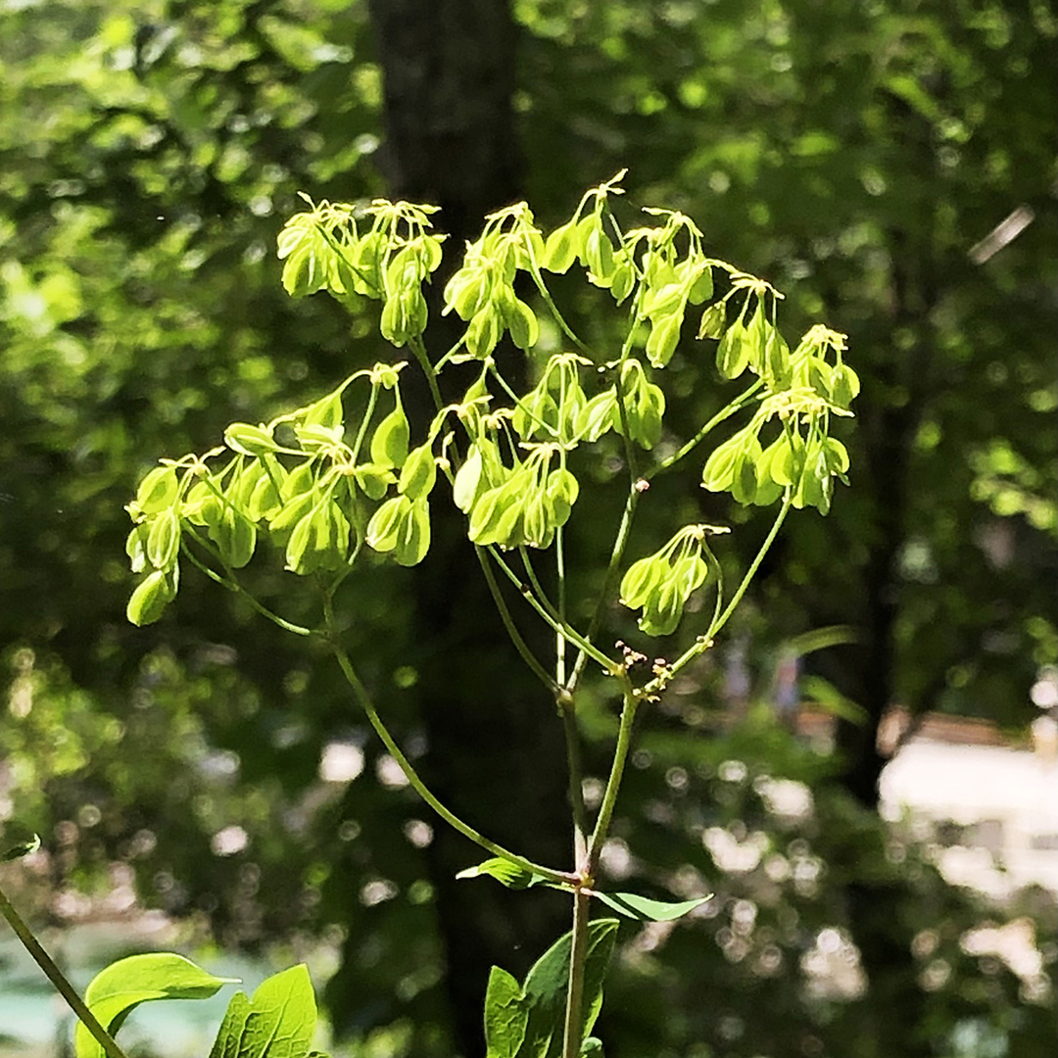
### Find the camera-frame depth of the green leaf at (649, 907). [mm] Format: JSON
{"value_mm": 223}

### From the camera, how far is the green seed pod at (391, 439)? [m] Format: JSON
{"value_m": 0.220}

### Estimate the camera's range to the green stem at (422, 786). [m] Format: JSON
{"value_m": 0.223}

